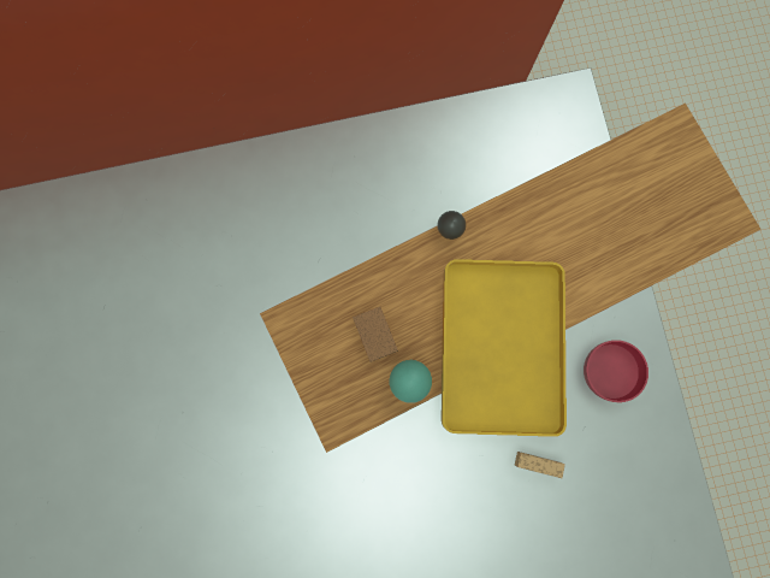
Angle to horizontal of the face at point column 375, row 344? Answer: 0°
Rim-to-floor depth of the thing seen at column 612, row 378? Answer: 22 millimeters
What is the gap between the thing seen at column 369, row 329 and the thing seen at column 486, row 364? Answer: 61 millimeters
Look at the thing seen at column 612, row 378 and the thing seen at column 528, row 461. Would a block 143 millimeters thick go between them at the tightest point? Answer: No
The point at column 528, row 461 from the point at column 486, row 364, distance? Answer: 138 millimeters
